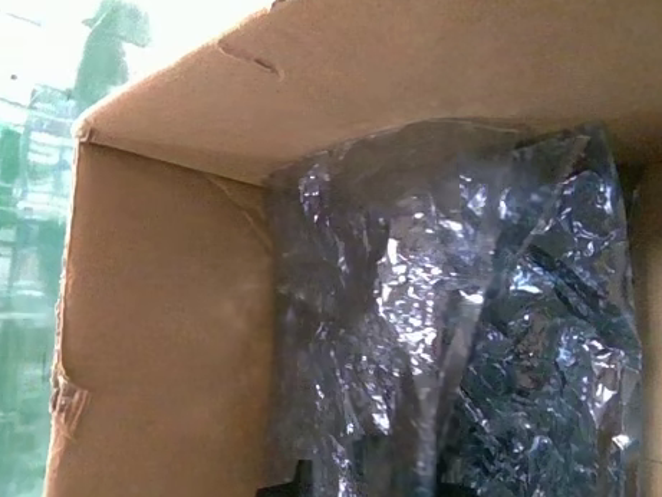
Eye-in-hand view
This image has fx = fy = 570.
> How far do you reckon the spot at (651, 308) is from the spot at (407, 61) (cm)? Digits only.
13.3
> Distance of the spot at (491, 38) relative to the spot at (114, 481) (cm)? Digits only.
21.7
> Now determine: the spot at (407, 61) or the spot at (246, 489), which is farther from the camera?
spot at (246, 489)
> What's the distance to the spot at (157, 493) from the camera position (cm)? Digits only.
24.1
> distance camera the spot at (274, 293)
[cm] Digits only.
28.5
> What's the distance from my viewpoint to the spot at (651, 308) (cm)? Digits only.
20.6
